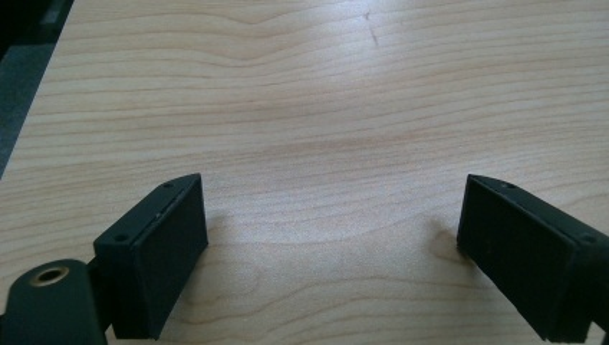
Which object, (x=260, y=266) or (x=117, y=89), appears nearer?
(x=260, y=266)

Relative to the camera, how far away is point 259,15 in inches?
6.07

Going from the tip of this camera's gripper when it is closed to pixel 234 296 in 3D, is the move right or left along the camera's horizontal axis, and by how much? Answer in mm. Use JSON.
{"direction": "left", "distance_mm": 31}

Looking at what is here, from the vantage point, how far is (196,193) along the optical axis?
8.3 cm

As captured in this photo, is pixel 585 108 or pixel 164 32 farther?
pixel 164 32

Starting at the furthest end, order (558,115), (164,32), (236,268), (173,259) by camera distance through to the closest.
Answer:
(164,32), (558,115), (236,268), (173,259)

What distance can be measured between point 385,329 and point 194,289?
0.191 feet

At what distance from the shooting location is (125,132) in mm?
122

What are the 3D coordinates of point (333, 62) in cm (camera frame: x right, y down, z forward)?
(1.3, -4.9, 13.9)

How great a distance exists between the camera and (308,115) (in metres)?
0.126

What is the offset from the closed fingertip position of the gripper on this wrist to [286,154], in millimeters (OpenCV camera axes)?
(-16, -14, 4)

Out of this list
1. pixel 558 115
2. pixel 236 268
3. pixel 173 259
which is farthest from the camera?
pixel 558 115

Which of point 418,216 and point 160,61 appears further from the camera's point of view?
point 160,61

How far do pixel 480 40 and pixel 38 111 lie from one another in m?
0.197

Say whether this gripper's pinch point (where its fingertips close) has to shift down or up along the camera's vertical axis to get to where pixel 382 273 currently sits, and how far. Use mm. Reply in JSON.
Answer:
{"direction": "down", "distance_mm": 24}

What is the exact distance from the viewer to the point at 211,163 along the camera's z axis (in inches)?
4.56

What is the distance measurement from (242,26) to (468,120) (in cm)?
11.1

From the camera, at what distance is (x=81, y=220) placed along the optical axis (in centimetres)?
10.5

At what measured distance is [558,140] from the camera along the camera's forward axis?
0.121 m

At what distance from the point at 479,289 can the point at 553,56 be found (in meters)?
0.117

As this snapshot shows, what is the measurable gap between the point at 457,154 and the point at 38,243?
14.9cm

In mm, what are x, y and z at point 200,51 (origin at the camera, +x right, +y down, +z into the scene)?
(-48, -56, 142)

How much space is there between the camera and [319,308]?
0.093m

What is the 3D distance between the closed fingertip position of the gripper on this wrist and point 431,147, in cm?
4.3

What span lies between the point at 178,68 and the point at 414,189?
0.365 ft

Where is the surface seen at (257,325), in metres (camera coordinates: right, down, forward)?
(-0.014, 0.045, 0.090)

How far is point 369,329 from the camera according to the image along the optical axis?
9.0 cm
